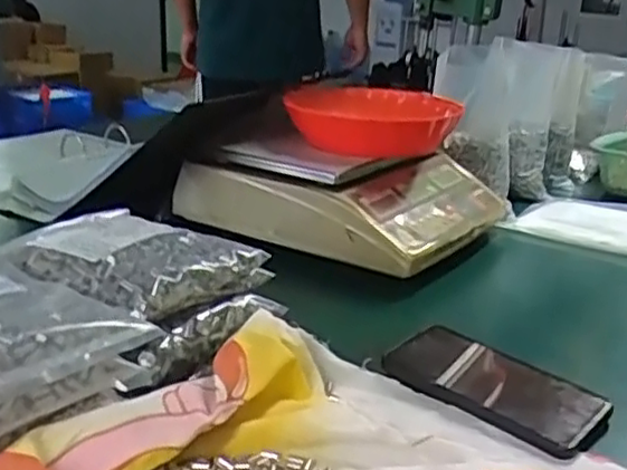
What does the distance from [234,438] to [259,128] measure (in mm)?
431

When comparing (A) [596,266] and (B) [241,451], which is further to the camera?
(A) [596,266]

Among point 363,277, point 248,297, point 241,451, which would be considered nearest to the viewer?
point 241,451

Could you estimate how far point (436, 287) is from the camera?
745mm

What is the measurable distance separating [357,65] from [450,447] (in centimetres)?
189.8

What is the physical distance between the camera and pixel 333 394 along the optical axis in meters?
0.559

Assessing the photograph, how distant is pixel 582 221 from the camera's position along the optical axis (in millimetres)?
931

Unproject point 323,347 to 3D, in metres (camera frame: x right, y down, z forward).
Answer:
(0.008, 0.087, 0.578)

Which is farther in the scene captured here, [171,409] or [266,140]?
[266,140]

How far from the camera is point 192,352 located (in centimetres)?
53.8

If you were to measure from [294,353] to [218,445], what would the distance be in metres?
0.086

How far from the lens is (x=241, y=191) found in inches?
32.57

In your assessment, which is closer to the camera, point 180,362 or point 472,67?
point 180,362

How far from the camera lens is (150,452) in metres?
0.436

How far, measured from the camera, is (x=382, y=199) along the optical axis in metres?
0.792

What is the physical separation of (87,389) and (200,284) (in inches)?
4.66

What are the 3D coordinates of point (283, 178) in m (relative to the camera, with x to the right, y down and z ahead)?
(-0.031, -0.060, 0.790)

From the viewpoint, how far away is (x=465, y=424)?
0.523m

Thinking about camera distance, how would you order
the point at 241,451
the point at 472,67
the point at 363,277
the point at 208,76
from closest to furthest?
the point at 241,451 → the point at 363,277 → the point at 472,67 → the point at 208,76

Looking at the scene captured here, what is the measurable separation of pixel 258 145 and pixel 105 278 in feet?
1.159

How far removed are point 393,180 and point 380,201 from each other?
0.154 feet

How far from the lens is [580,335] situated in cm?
69.6

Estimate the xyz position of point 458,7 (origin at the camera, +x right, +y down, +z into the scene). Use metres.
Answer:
(0.306, -0.480, 1.550)
